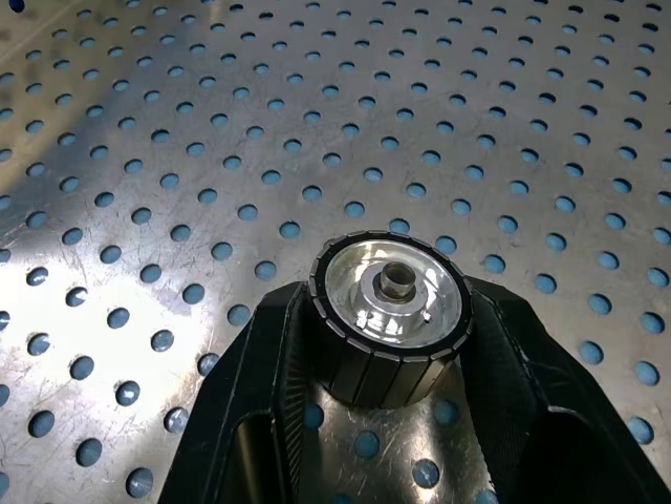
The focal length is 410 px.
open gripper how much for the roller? 33 millimeters.
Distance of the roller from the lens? 85 millimeters.
